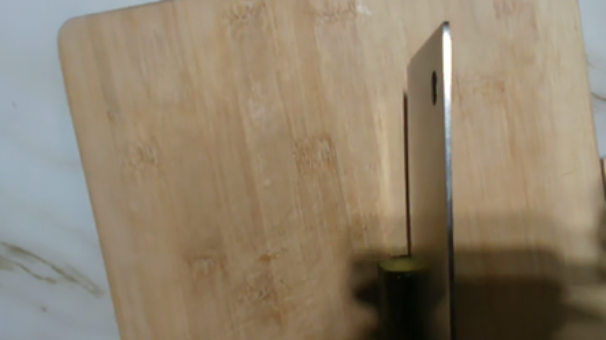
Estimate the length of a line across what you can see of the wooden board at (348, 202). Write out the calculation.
Physical size ≈ 23.2 cm
Endpoints: (105, 255), (596, 149)
Size in the image = sqrt((596 - 105)^2 + (255 - 149)^2) = 502 px
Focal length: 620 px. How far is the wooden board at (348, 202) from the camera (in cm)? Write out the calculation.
Depth = focal length * physical size / size in the image = 620 * 23.2 / 502 = 28.7 cm
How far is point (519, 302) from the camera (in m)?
0.292
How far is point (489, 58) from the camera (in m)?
0.278
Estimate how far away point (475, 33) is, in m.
0.277
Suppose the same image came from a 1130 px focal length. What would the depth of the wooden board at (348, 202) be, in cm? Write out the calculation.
Depth = focal length * physical size / size in the image = 1130 * 23.2 / 502 = 52.2 cm
